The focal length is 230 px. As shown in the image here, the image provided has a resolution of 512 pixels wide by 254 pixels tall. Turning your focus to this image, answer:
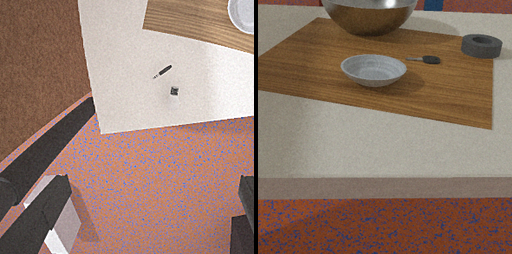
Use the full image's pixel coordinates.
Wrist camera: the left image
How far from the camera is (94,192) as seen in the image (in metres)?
1.50

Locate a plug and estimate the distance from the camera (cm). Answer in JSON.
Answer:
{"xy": [163, 71], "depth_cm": 38.5}

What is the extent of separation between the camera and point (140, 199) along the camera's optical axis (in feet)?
4.82

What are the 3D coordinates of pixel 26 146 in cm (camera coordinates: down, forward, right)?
(13.4, 146.3, -68.0)

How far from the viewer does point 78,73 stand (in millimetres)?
913

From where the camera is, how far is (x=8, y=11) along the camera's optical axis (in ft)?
1.54

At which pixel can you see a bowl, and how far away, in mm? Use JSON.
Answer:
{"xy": [250, 9], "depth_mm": 320}

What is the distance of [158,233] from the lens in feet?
5.14

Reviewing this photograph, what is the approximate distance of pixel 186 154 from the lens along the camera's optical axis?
51.40 inches

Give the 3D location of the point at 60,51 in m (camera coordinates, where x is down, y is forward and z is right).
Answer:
(-0.256, 0.758, -0.239)

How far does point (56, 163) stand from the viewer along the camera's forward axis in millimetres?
1466

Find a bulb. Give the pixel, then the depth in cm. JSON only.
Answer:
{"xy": [173, 99], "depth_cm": 38.4}

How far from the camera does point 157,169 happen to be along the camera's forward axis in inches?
53.85
